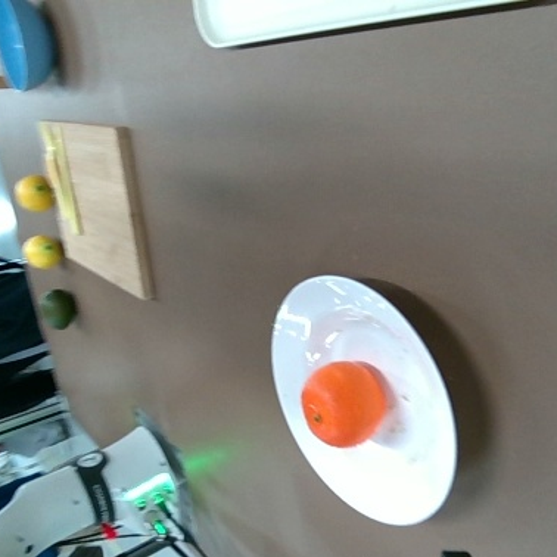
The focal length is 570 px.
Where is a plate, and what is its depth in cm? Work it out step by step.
Location: (407, 481)
Edges: (305, 281), (425, 520)
Span in the image = √((425 − 305)² + (520 − 281)²) = 267 px
Actual span ≈ 21.8 cm
Distance = focal length × actual span ÷ span in the image = 570 × 21.8 ÷ 267 = 46.5 cm
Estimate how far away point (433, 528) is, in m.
0.503
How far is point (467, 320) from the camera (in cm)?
40.3
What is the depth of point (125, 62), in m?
0.688
